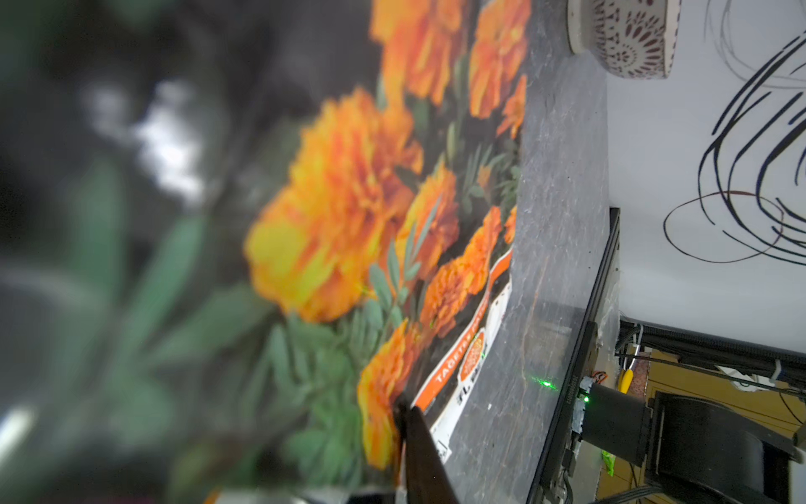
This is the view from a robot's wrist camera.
the brown-and-cream patterned bowl at (625, 30) side-to-side offset from the fingertips: right by 14.5 centimetres
fingers to the brown-and-cream patterned bowl at (625, 30) forward along the tool axis: 16.0 centimetres
